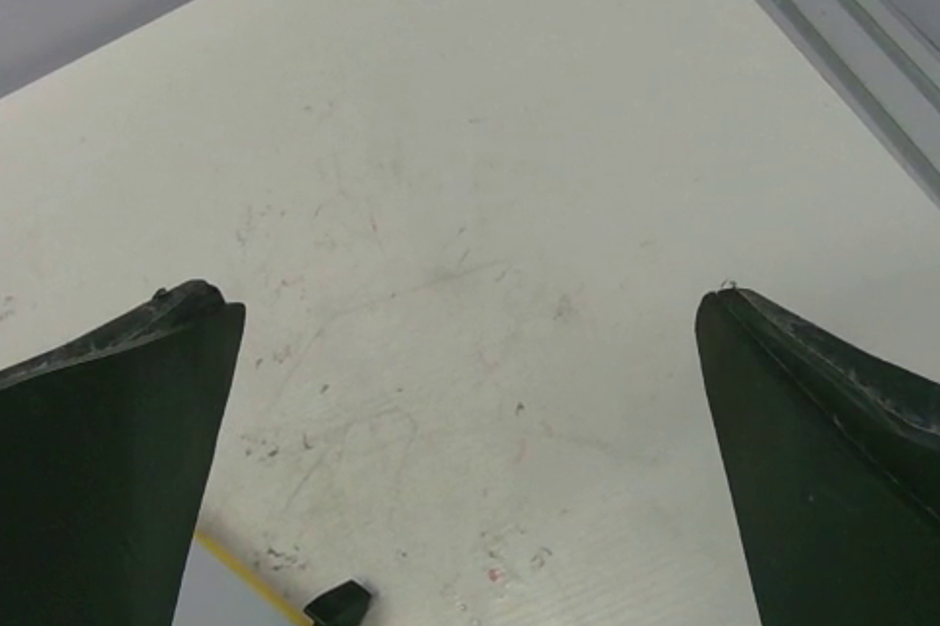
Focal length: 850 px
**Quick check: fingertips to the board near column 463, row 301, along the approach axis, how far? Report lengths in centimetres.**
16.2 centimetres

